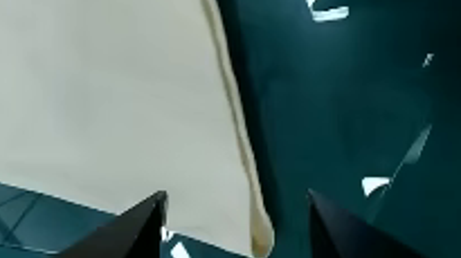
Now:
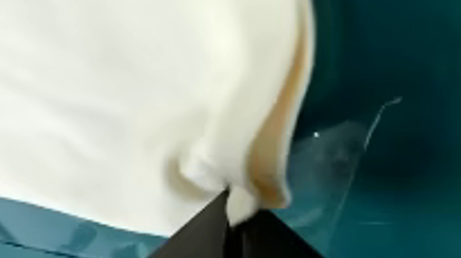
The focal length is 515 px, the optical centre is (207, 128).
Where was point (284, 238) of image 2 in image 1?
on the gripper
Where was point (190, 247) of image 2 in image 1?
on the gripper
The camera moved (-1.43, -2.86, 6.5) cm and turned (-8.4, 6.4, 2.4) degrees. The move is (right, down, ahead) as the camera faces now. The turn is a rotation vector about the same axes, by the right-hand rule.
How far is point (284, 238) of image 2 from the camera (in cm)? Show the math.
In image 1: it moves with the camera, so can't triangulate
Estimated depth ≈ 13.0 cm
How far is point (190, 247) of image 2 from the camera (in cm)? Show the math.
In image 1: it moves with the camera, so can't triangulate
Estimated depth ≈ 12.2 cm
